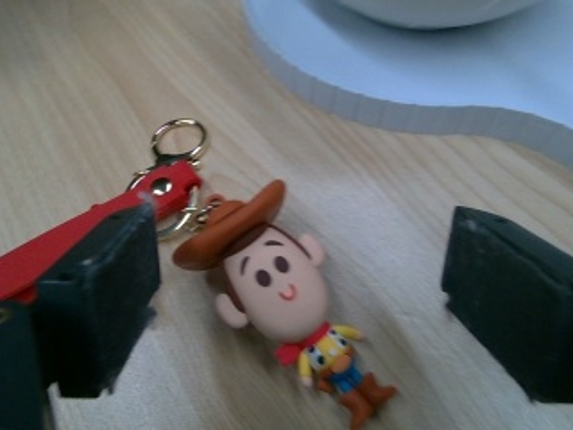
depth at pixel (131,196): 5.2in
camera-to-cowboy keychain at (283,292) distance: 4.0in
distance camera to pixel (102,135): 6.4in
